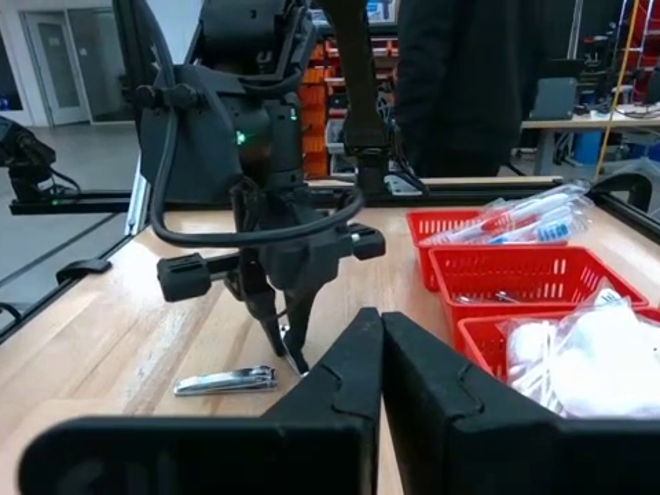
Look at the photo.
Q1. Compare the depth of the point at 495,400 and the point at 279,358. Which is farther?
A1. The point at 279,358

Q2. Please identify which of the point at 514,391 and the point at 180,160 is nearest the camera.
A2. The point at 514,391

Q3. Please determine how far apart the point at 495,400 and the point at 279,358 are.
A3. 333 millimeters

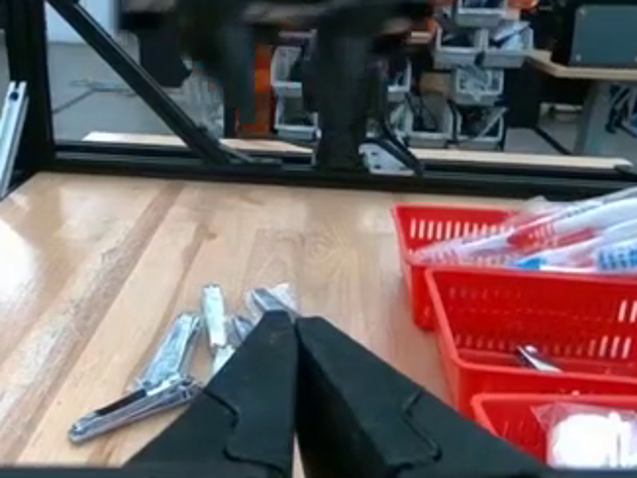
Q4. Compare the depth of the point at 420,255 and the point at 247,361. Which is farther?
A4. The point at 420,255

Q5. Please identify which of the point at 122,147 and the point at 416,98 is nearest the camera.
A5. The point at 122,147

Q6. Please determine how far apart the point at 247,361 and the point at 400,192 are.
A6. 649 millimeters

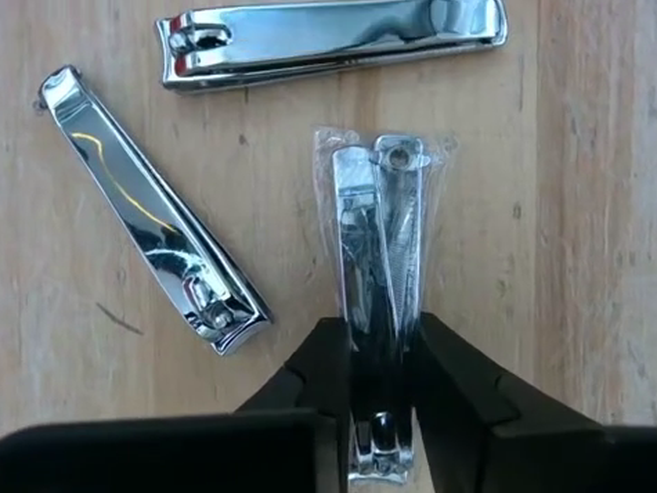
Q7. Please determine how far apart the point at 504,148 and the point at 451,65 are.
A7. 21 millimeters

